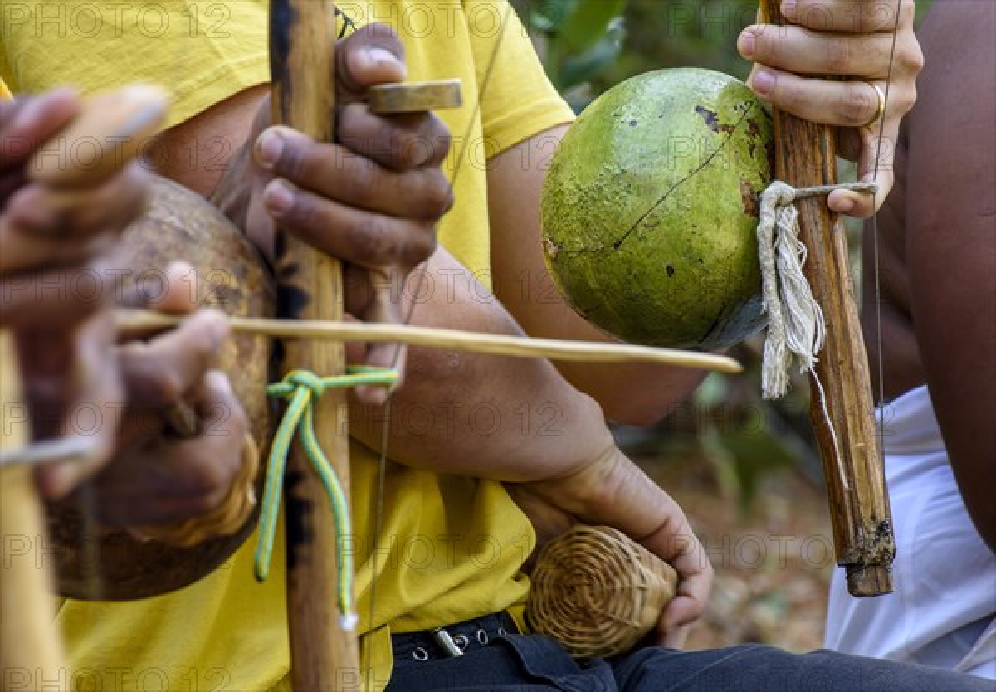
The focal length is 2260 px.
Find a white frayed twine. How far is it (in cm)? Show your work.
Pixel: (790, 294)
Edge pixels: (787, 185), (844, 487)
Size in pixels = √((844 - 787)² + (487 - 185)²) = 307 px
Physical size ≈ 13.6 cm
Depth = focal length · physical size / size in pixels = 2260 · 13.6 / 307 = 100.1 cm
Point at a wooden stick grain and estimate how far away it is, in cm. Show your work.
Pixel: (444, 339)
Edge pixels: (115, 314), (742, 369)
Size in pixels = √((742 - 115)² + (369 - 314)²) = 629 px
Physical size ≈ 22.3 cm
Depth = focal length · physical size / size in pixels = 2260 · 22.3 / 629 = 80.1 cm
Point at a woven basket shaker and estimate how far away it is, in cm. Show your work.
Pixel: (598, 591)
Edge pixels: (530, 599), (676, 583)
Size in pixels = √((676 - 530)² + (599 - 583)²) = 147 px
Physical size ≈ 7.3 cm
Depth = focal length · physical size / size in pixels = 2260 · 7.3 / 147 = 112.2 cm
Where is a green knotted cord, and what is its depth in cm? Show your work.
Pixel: (309, 442)
Edge pixels: (312, 372), (346, 628)
Size in pixels = √((346 - 312)² + (628 - 372)²) = 258 px
Physical size ≈ 9.7 cm
Depth = focal length · physical size / size in pixels = 2260 · 9.7 / 258 = 85.0 cm
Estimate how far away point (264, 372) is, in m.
0.859
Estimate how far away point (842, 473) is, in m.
1.006
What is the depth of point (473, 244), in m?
1.131
